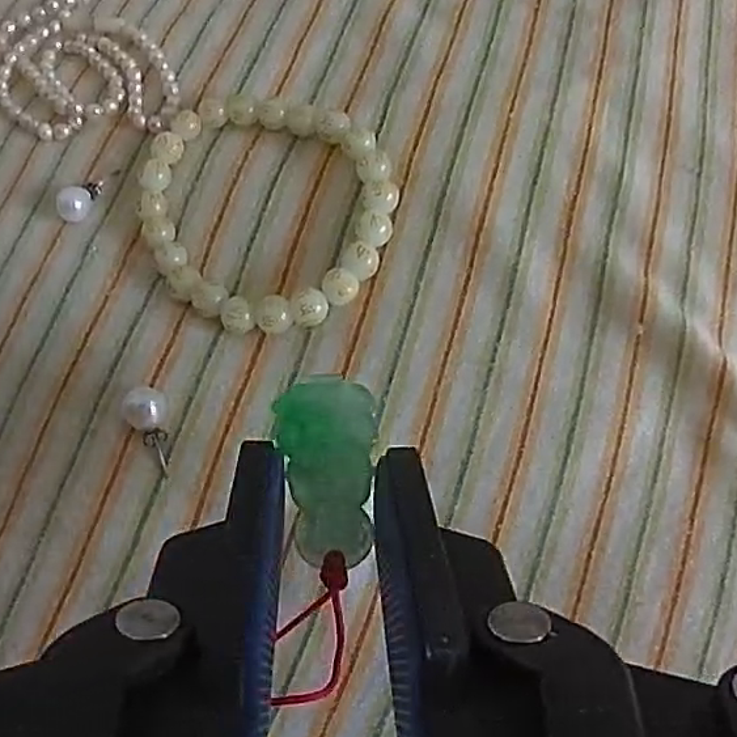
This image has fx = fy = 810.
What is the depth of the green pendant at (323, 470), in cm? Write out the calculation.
Real span ≈ 2.9 cm
Edge pixels: (321, 558), (327, 377)
Span in pixels = √((327 − 321)² + (558 − 377)²) = 181 px
Depth = focal length × real span / span in pixels = 810 × 2.9 / 181 = 13.0 cm
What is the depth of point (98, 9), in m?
0.219
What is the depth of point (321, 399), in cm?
12.7
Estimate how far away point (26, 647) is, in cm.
13.9
